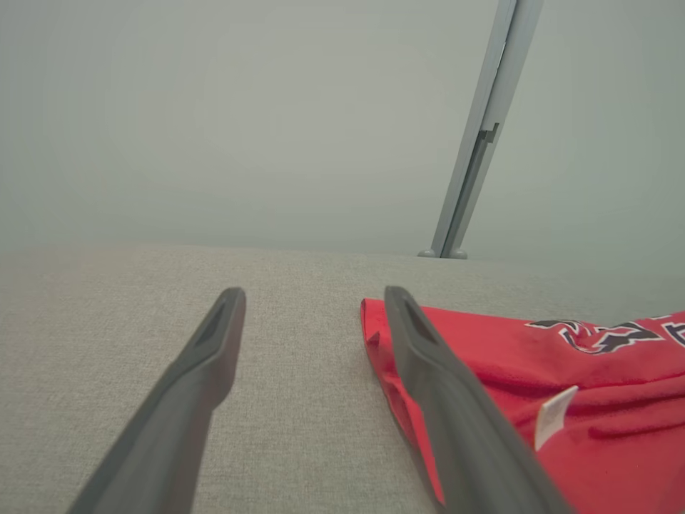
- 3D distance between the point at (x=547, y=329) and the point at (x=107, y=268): 41 centimeters
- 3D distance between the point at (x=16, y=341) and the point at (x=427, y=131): 65 centimeters
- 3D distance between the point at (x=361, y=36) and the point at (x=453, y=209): 37 centimeters
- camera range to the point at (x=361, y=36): 57 centimeters
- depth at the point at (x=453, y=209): 75 centimeters
